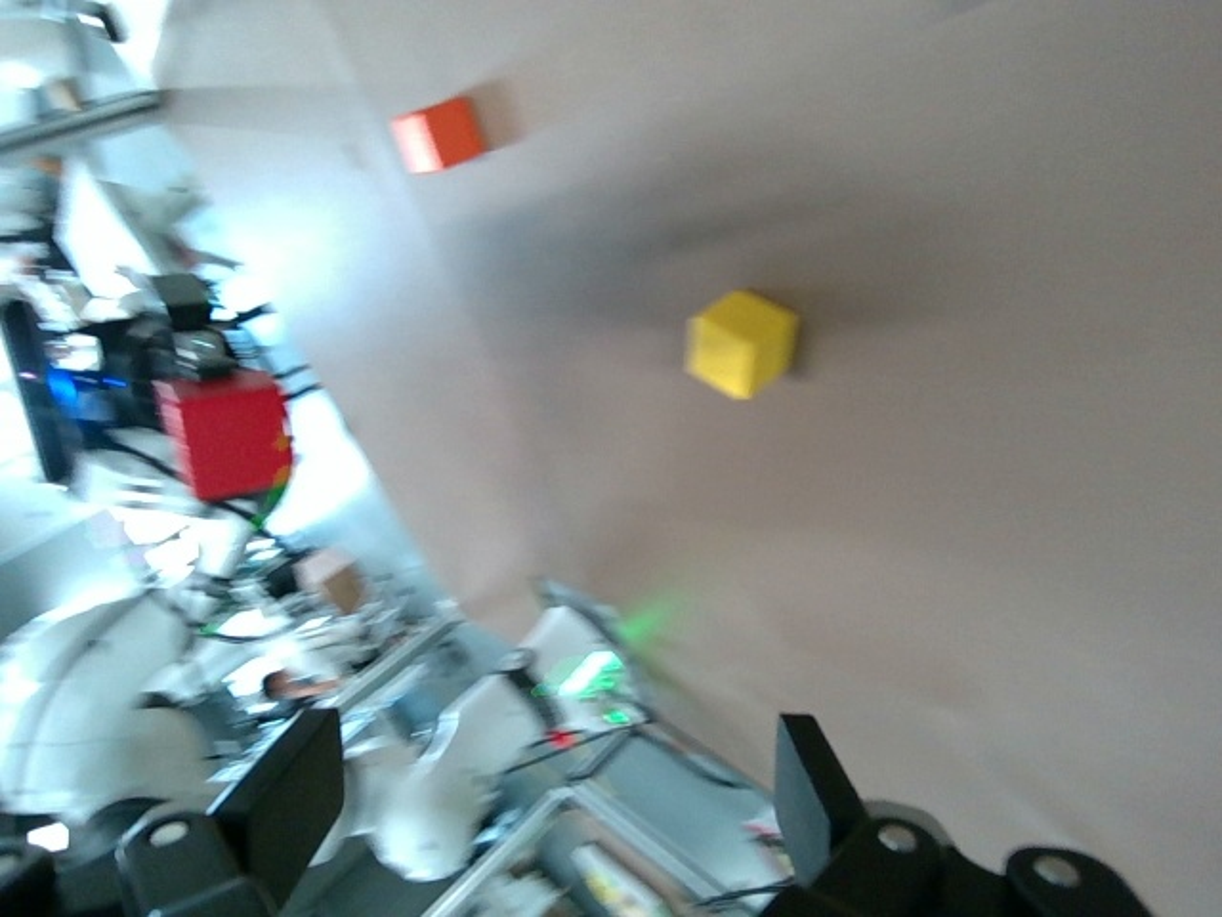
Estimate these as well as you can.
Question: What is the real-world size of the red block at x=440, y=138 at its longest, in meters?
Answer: approximately 0.074 m

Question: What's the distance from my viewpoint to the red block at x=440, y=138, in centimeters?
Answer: approximately 63.1 cm

